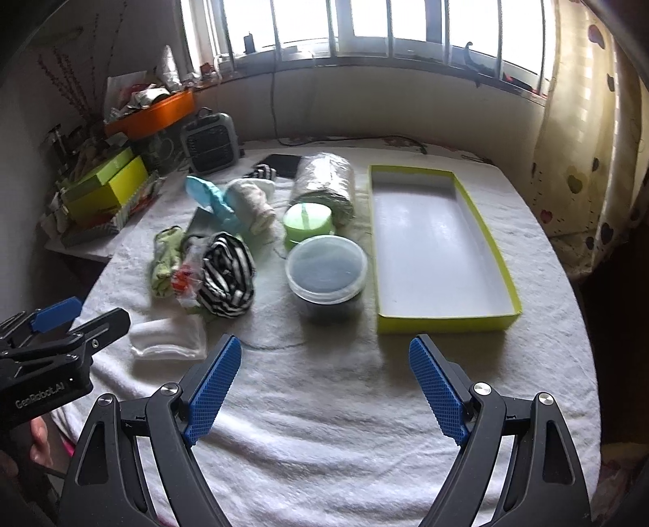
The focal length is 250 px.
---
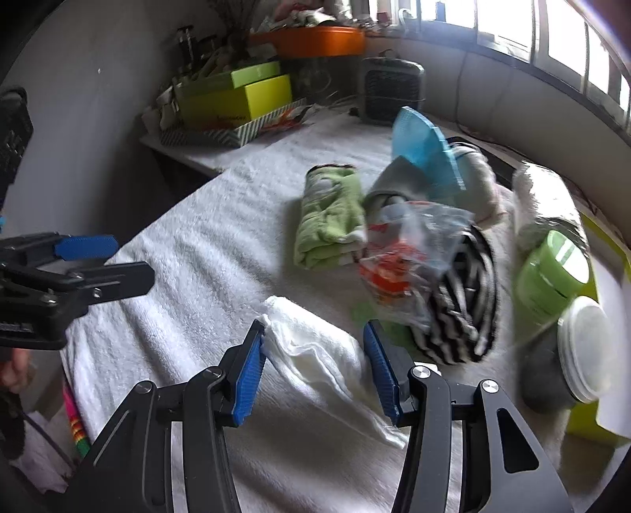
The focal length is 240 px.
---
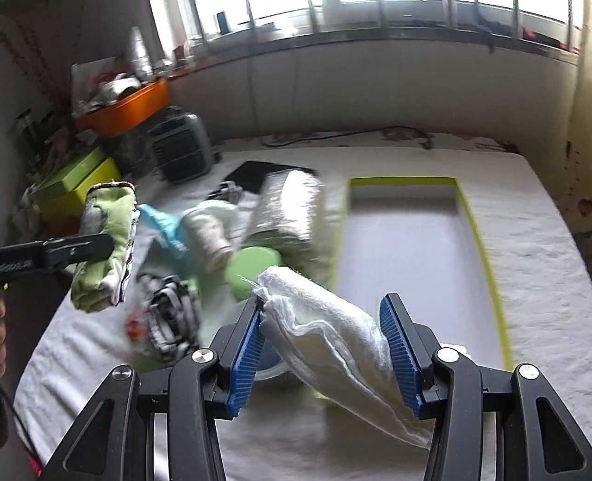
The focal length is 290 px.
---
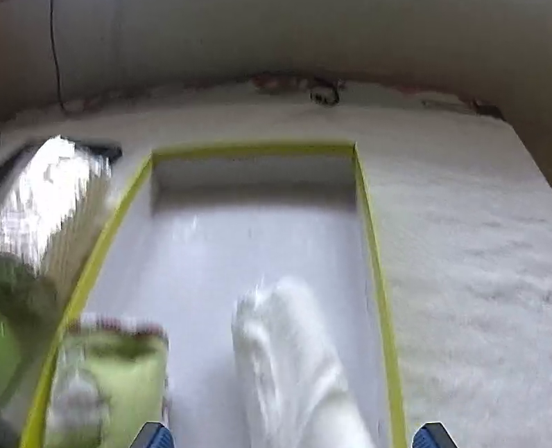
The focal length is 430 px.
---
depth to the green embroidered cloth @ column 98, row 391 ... 148 mm
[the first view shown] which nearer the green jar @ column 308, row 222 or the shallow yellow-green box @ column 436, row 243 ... The green jar
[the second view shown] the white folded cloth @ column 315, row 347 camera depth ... 100 mm
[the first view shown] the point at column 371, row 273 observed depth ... 275 mm
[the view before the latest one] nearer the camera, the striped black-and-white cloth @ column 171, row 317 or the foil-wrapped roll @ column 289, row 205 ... The striped black-and-white cloth
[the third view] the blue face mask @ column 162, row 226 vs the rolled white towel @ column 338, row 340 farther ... The blue face mask
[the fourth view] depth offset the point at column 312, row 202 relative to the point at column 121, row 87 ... -266 mm
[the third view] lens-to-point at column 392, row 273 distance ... 285 mm
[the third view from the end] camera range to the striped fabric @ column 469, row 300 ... 120 mm
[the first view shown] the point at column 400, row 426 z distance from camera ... 170 mm
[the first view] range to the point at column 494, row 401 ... 60 mm
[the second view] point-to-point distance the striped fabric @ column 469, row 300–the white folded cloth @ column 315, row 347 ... 93 mm
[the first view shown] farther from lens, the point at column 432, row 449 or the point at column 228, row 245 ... The point at column 228, row 245
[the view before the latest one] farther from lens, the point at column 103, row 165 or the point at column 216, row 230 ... The point at column 103, row 165
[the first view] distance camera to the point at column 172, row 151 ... 563 mm
